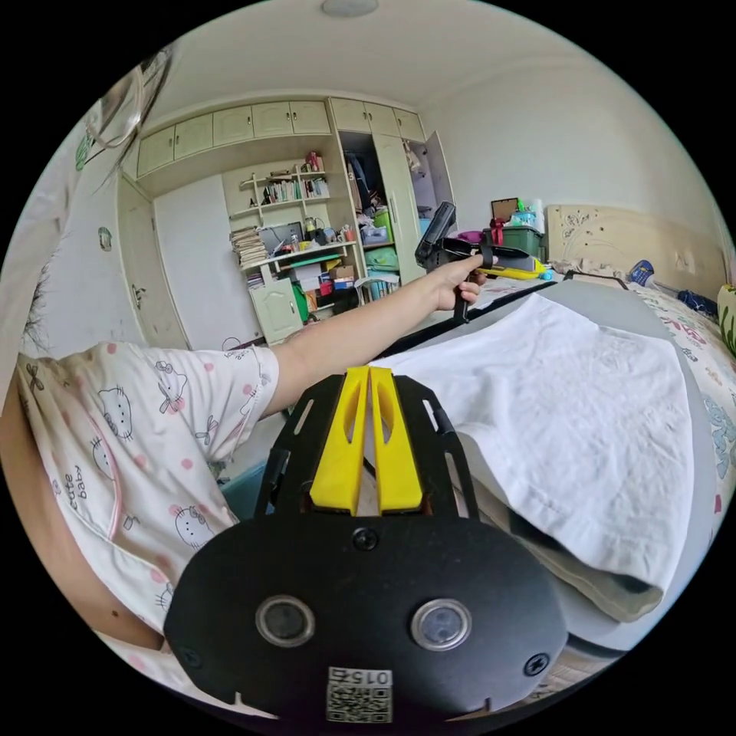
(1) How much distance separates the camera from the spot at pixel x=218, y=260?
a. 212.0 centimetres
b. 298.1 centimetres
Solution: a
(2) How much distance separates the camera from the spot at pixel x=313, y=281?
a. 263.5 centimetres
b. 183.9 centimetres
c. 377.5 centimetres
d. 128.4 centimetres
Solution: a
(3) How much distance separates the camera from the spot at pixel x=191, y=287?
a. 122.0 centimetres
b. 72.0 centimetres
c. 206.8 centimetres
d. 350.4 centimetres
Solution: c
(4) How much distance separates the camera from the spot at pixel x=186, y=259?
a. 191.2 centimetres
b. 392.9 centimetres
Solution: a
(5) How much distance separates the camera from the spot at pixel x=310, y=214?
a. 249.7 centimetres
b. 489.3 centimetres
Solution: a
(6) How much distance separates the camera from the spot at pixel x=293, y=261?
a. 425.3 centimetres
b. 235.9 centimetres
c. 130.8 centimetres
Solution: b
